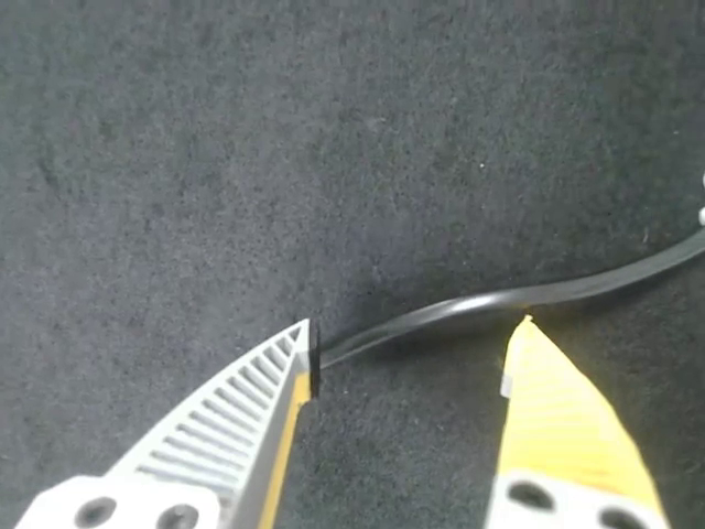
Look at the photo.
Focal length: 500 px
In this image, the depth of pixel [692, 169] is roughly 12.8cm.
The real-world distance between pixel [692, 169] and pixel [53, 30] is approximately 17.1cm.
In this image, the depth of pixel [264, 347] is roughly 11.2cm.
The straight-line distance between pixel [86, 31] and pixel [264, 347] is 9.7cm.
